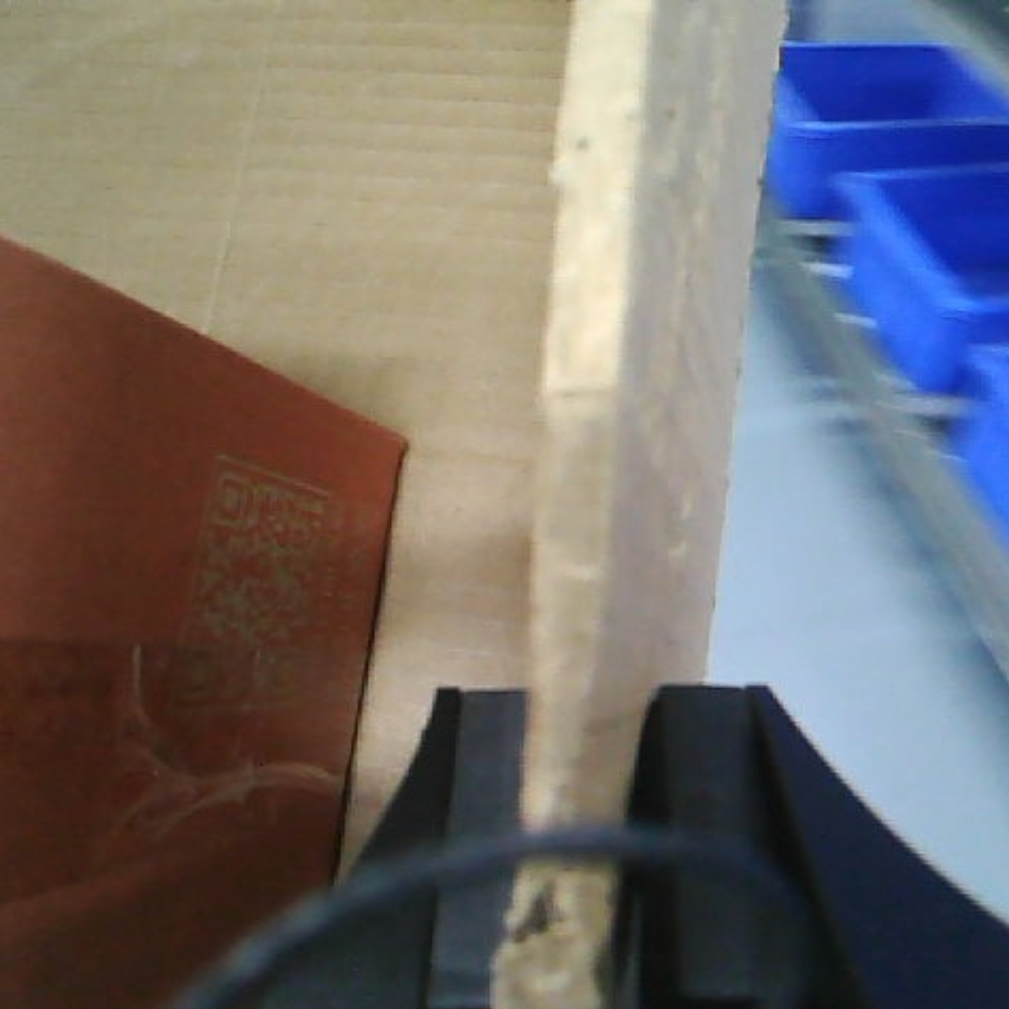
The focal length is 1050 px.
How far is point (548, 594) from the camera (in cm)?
8.2
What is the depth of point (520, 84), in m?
0.294
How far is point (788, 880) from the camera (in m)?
0.081
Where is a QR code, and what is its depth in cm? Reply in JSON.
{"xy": [271, 526], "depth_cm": 21.8}
